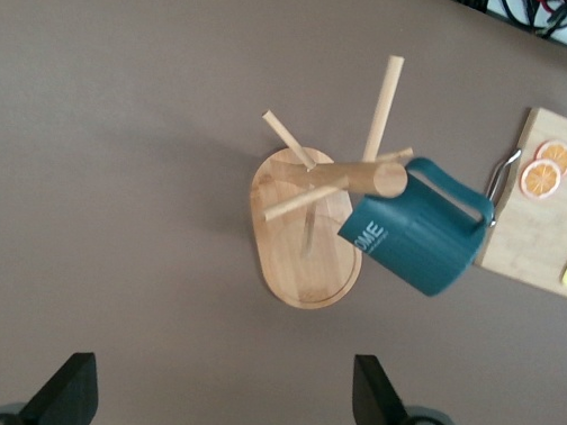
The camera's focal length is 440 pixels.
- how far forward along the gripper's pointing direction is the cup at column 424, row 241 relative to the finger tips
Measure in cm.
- 18 centimeters
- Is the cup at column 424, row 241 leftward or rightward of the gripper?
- right
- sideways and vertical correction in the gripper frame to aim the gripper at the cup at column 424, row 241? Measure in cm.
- right 14 centimeters; up 3 centimeters
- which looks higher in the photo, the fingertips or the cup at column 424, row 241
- the cup at column 424, row 241
